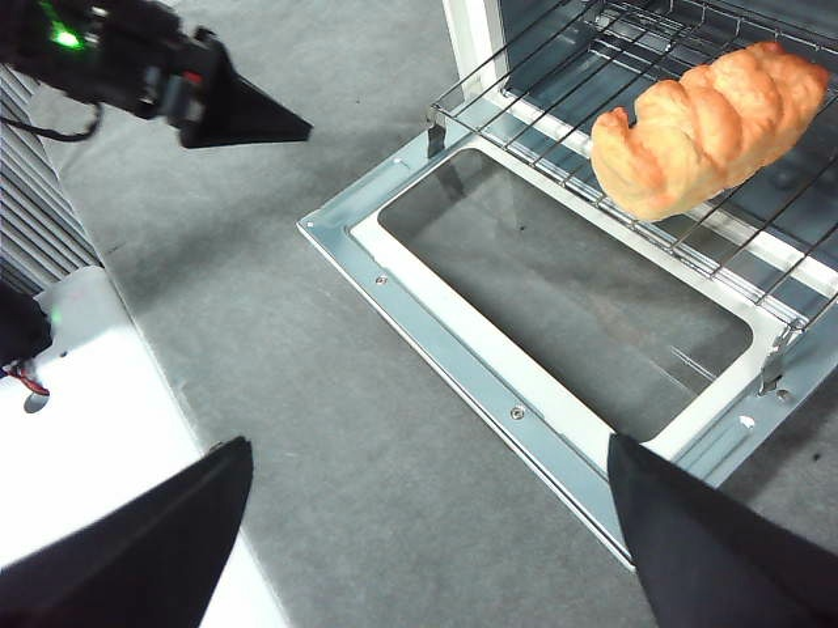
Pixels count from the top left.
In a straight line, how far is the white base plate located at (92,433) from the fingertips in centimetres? 35.5 cm
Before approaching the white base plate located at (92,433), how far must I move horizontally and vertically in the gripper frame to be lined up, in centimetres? left by 22.4 cm, down by 14.5 cm
